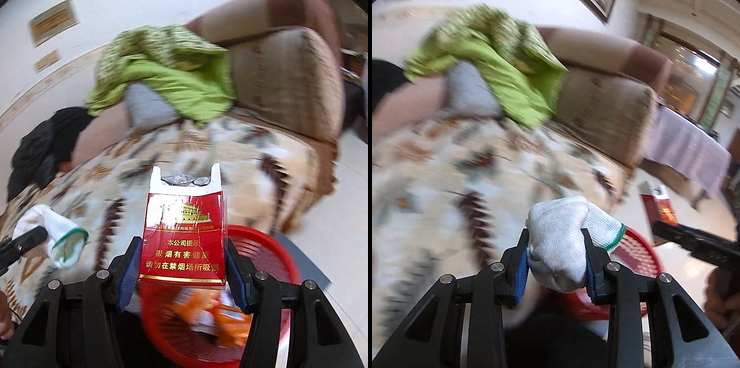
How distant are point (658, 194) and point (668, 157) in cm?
175.5

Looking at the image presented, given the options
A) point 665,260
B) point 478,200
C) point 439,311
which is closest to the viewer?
point 439,311

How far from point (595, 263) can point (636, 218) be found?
3.896 feet

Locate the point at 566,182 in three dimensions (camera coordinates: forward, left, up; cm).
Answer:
(42.4, -2.6, 0.3)

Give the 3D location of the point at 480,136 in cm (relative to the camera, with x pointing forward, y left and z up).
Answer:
(50.7, 24.1, 15.2)

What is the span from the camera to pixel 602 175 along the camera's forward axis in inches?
20.46

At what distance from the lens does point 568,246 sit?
0.086 meters

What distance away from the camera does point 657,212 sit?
0.636ft

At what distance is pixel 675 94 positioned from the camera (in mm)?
3144

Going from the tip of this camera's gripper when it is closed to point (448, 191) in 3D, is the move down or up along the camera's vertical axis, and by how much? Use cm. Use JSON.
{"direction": "up", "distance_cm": 2.5}

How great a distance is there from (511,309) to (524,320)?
24 millimetres

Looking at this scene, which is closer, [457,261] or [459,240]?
[457,261]

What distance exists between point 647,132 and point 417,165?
0.736m

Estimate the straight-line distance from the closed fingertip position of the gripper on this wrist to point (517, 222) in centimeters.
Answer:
17.6

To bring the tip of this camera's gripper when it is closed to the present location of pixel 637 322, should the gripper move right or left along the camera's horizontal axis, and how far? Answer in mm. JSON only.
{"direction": "right", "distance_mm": 28}

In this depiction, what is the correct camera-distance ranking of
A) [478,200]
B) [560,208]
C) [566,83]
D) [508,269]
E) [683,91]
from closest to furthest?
1. [508,269]
2. [560,208]
3. [478,200]
4. [566,83]
5. [683,91]

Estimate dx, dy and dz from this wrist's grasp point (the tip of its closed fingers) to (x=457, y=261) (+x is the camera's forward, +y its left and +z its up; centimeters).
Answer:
(6.8, 13.8, -6.9)

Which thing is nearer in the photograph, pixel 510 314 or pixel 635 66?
pixel 510 314

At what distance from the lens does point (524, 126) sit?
2.084ft

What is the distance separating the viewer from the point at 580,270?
0.079 metres

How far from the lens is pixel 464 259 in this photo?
205 millimetres

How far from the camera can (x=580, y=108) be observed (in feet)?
2.290

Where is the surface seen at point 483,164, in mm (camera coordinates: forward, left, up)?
(394, 174, 47)

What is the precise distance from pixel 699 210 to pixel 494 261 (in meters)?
2.220

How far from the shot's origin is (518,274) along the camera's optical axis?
72mm

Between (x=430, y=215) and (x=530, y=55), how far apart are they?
75.5 cm
